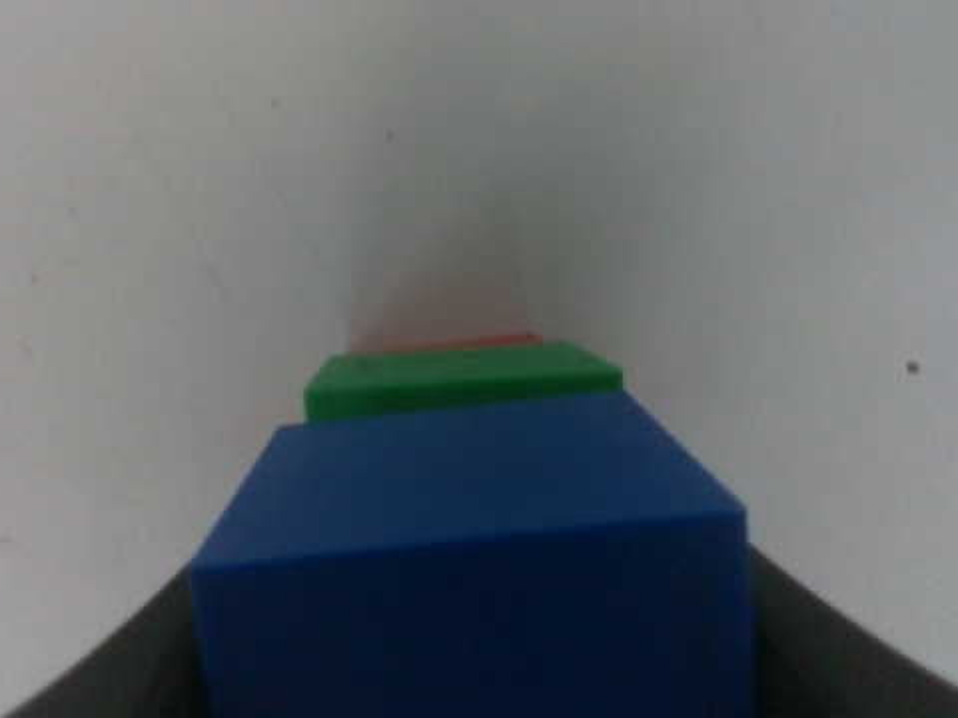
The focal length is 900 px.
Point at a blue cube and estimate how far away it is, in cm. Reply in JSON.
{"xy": [472, 561], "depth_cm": 9.3}
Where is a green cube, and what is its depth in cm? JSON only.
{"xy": [364, 385], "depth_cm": 19.0}
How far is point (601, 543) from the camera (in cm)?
9.3
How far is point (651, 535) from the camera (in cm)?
9.2
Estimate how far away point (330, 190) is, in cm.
23.1
